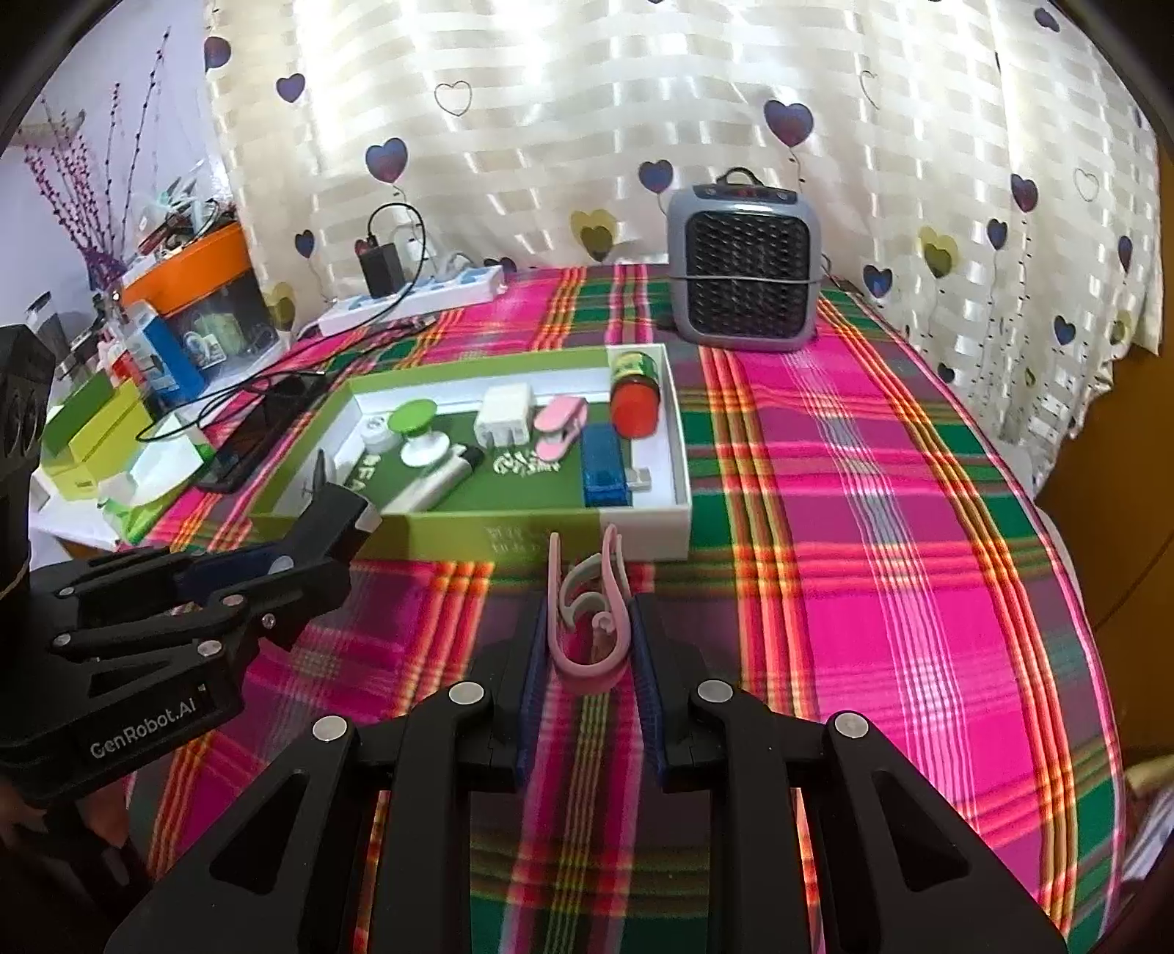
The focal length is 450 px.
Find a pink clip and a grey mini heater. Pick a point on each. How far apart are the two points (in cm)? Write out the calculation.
Pink clip: at (560, 422), depth ≈ 24.4 cm
Grey mini heater: at (743, 246), depth ≈ 27.2 cm
Gap across the image ≈ 18.6 cm
Depth gap = 27.2 - 24.4 = 2.8 cm
Straight-line distance = sqrt(gap across the image^2 + depth gap^2) = sqrt(18.6^2 + 2.8^2) = 18.8 cm
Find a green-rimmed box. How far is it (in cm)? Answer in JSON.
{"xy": [511, 531], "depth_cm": 19.2}
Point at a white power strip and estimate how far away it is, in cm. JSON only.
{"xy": [475, 286], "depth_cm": 47.1}
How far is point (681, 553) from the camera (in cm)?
19.7
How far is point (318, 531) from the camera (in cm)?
14.5
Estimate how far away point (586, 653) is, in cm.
11.8
